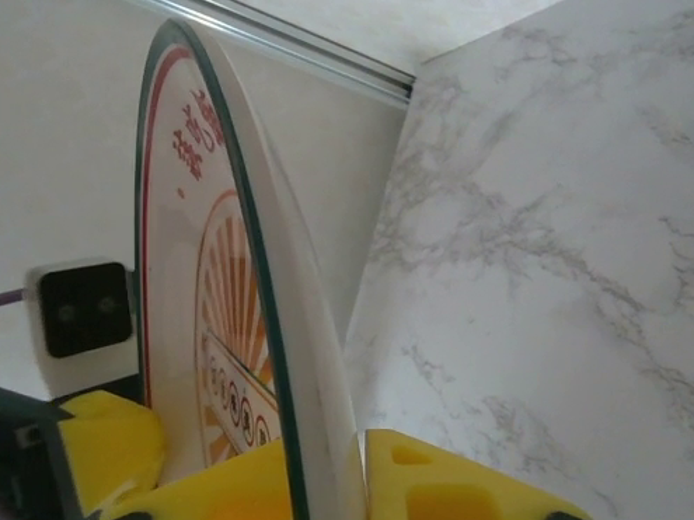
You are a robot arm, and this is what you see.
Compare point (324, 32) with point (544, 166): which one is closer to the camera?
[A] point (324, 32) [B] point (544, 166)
B
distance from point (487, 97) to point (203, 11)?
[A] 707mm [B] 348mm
B
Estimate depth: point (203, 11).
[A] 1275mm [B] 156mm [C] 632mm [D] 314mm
C
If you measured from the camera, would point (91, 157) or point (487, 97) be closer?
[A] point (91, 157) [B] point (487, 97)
B
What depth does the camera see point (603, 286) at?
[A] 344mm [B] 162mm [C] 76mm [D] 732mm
A
